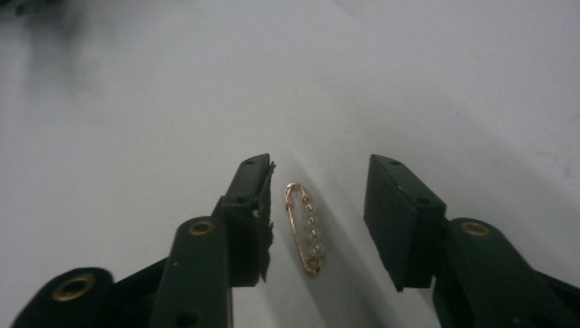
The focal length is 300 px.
estimated depth of the spot at column 95, row 69 - 20.1 centimeters.
white table visible - Yes.
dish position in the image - Not found.
